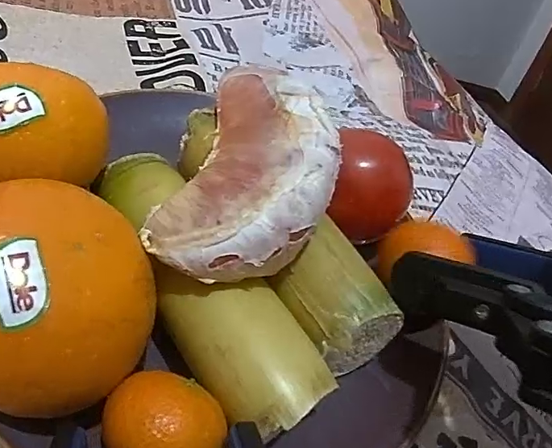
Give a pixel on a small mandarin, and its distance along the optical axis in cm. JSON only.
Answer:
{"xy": [163, 428], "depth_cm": 11.1}

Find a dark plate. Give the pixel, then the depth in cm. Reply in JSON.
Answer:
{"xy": [388, 428], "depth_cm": 15.3}

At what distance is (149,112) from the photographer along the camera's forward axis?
219 millimetres

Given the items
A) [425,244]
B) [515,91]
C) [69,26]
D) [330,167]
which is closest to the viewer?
[330,167]

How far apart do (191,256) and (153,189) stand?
41mm

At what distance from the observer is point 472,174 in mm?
318

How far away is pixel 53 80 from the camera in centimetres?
13.8

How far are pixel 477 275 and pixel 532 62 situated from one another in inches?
87.48

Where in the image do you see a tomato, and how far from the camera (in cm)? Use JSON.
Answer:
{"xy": [372, 184], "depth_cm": 18.6}

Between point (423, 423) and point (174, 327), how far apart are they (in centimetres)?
9.0

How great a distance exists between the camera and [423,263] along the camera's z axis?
156mm

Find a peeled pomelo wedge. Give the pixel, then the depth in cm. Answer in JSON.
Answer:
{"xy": [252, 194], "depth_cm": 14.0}

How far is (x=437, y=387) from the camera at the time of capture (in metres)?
0.17

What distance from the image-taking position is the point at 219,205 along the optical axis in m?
0.14

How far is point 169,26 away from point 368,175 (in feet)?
0.79

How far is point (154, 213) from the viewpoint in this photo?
0.475ft

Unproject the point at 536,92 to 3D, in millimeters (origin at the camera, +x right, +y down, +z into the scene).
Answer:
(1168, -613, 1926)

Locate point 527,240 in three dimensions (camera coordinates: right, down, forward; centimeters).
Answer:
(16.4, 0.4, 29.2)

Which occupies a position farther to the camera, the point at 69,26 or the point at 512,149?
the point at 512,149

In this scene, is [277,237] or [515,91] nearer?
[277,237]

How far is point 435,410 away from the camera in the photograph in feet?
0.59
